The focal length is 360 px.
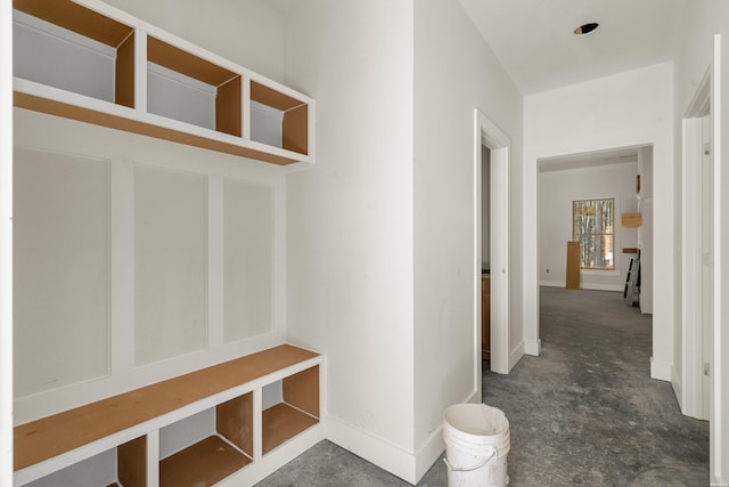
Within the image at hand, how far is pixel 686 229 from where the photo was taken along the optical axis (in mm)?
2520

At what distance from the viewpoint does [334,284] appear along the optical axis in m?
2.19

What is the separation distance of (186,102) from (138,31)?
0.50 metres

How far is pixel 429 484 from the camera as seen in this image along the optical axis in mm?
1815

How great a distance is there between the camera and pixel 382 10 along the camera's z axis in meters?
1.94

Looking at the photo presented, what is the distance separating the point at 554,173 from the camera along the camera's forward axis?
345 inches

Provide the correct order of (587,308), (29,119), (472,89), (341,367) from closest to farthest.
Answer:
1. (29,119)
2. (341,367)
3. (472,89)
4. (587,308)

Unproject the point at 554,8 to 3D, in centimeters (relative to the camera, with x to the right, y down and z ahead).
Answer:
(128, -158, 240)

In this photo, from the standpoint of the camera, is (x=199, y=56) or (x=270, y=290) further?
(x=270, y=290)

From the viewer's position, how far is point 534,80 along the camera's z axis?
136 inches

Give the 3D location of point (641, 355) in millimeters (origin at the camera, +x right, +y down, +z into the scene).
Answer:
(2899, 1167, 3713)

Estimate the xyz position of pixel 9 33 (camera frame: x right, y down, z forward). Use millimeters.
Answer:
(-838, -495, 839)

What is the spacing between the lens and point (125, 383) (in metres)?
1.72

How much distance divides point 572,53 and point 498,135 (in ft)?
2.98

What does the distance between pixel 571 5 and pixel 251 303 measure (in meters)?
2.88

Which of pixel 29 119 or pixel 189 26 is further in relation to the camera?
pixel 189 26

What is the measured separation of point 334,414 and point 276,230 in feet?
4.08

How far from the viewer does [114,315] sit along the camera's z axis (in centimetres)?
170

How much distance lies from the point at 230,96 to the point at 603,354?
166 inches

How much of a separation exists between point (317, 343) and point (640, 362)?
10.9 feet

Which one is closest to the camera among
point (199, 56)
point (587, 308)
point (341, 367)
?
point (199, 56)

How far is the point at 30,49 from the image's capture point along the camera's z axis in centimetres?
149

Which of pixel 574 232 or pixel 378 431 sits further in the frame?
pixel 574 232
